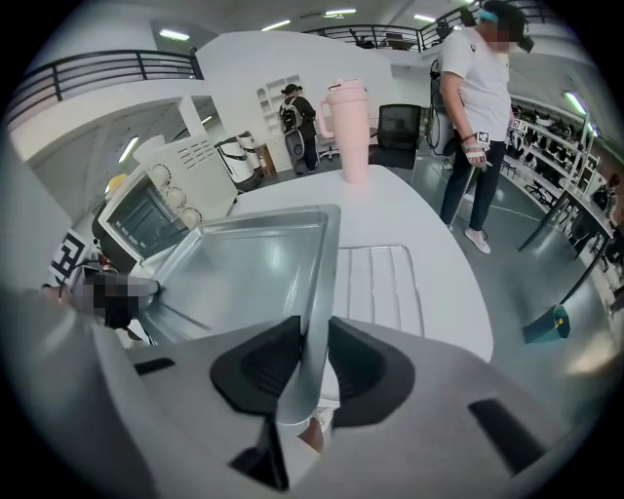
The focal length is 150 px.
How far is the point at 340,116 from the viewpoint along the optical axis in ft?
0.878

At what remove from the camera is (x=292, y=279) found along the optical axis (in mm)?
146

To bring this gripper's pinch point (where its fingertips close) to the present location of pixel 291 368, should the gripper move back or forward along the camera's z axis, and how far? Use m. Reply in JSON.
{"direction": "back", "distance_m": 0.022}

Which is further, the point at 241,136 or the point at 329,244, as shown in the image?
the point at 241,136

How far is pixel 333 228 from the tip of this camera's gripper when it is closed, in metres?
0.087

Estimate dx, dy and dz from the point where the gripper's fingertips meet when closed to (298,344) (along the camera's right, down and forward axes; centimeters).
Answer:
(-0.4, 2.2, -0.9)

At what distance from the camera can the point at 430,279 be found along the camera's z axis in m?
0.170

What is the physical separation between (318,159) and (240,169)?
164.4cm

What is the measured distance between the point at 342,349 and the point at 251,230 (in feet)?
0.609

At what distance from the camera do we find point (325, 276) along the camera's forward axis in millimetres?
125

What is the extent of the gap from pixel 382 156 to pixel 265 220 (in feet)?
5.463

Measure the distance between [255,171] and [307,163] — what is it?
1.291 metres

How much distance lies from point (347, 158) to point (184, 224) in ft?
1.576

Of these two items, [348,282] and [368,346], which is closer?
[368,346]

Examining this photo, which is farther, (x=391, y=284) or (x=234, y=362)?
(x=391, y=284)

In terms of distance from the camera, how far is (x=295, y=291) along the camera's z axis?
0.456ft

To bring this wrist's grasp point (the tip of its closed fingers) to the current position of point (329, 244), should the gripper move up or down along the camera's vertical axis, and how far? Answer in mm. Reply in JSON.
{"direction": "up", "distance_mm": 53}

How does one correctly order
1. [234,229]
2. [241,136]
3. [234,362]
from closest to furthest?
[234,362], [234,229], [241,136]

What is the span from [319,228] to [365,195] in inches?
9.01

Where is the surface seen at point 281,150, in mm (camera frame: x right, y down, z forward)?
(-706, -2083, 2893)

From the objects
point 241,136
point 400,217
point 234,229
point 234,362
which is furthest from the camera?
point 241,136

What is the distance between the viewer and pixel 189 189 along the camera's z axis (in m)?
0.275

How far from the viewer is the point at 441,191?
1430 mm

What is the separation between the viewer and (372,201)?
1.039 ft

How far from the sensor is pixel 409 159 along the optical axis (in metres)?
1.189

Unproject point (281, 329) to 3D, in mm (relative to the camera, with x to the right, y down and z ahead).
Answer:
(-20, 53, 82)

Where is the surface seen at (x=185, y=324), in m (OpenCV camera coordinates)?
(-0.162, 0.102, 0.137)
